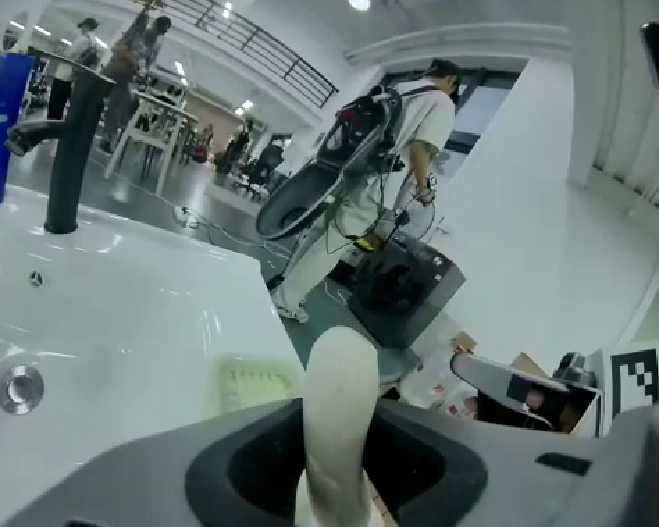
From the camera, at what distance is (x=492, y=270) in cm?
177.4

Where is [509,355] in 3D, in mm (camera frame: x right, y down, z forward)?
(1647, 774, 1436)

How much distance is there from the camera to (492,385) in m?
0.138

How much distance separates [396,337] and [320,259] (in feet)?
3.357

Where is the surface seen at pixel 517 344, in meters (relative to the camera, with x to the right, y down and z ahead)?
(1.711, 0.665, 1.420)

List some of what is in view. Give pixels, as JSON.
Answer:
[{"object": "soap dish", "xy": [257, 388]}]

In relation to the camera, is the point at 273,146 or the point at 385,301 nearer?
the point at 385,301

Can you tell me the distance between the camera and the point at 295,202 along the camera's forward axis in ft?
3.261

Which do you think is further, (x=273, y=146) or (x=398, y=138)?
(x=273, y=146)

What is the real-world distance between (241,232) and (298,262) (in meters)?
1.213

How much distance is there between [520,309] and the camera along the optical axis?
149.6cm

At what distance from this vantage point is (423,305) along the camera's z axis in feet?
4.879

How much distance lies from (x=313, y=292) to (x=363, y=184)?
3.429ft

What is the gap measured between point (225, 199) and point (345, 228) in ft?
8.308

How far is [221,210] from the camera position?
2.250 m

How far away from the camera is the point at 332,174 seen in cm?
93.7

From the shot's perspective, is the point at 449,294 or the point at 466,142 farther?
the point at 466,142

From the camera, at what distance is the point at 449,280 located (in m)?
1.494
